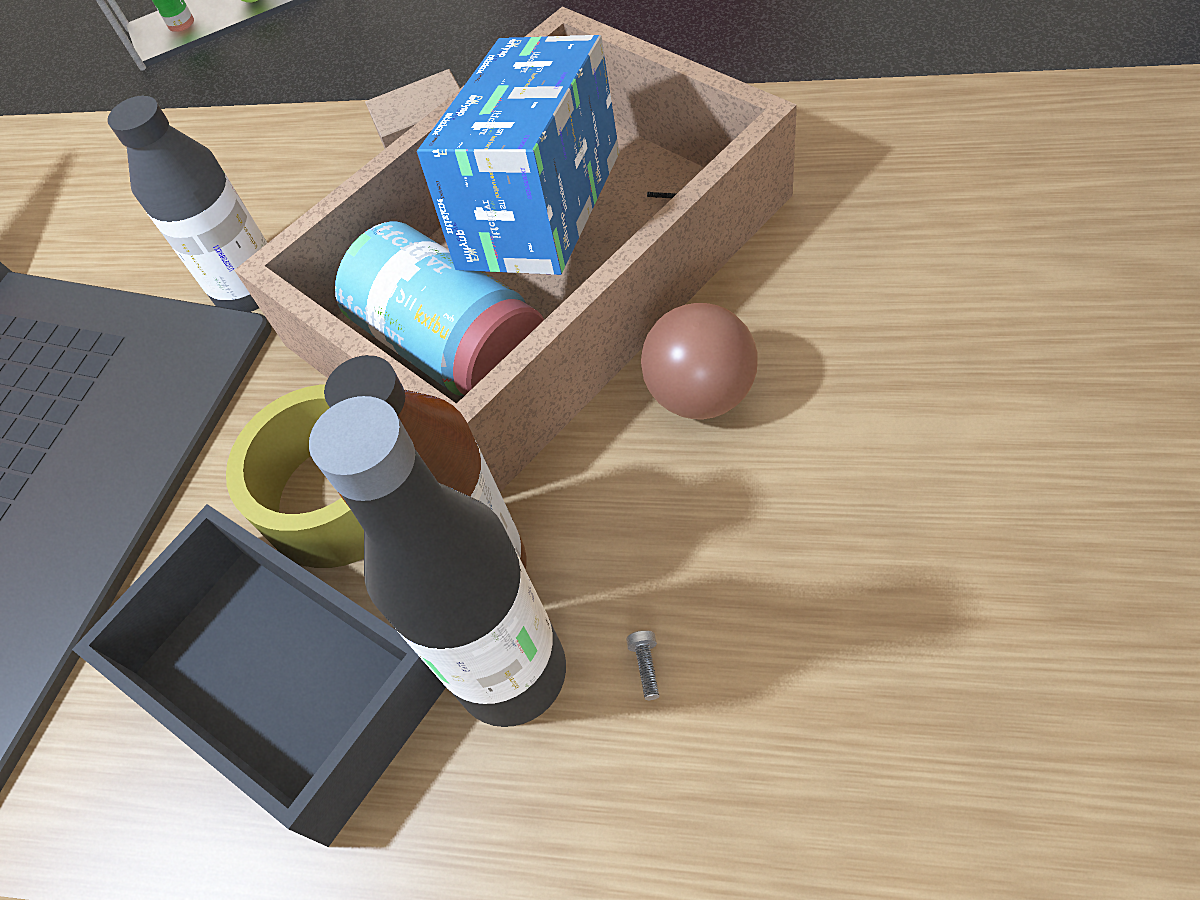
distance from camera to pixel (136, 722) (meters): 0.51
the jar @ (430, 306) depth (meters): 0.55
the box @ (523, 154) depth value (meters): 0.49
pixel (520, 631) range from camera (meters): 0.41
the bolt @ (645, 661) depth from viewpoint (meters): 0.48
